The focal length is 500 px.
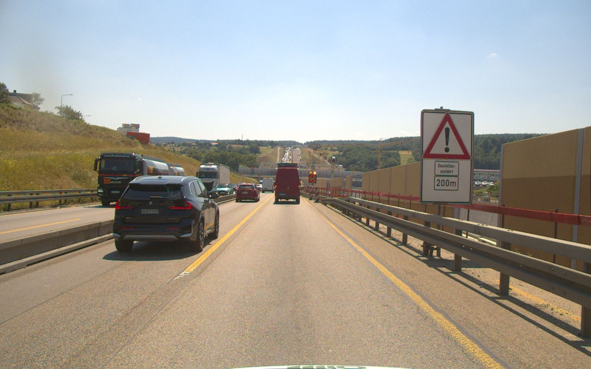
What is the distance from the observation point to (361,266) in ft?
30.6

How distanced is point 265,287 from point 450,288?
2.75 meters

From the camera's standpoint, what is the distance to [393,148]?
36.9ft

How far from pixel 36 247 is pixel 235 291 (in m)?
4.62

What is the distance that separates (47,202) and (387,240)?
856 inches

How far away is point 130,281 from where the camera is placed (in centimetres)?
762

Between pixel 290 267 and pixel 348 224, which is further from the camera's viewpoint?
pixel 348 224

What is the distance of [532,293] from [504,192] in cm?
1203

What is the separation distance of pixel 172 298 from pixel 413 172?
2683 cm

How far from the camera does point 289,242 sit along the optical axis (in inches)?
498

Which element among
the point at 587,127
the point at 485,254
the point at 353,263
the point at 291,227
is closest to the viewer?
the point at 485,254

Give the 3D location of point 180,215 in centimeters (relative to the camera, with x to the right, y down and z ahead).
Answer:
(-239, 64, 989)

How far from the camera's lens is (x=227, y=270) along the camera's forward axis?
864 cm

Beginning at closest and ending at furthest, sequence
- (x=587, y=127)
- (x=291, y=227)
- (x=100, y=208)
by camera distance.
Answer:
(x=587, y=127)
(x=291, y=227)
(x=100, y=208)

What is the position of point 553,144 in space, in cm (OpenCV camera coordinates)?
(771, -107, 1513)

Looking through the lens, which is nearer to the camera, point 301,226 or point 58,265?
point 58,265

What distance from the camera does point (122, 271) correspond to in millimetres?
8467

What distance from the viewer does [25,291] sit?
22.6 ft

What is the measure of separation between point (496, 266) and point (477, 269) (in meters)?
2.45

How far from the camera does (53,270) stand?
843cm

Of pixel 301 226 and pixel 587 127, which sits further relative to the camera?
pixel 301 226

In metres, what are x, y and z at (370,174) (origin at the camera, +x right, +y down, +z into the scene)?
(6.82, -0.61, 48.14)

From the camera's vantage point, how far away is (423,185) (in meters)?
10.9
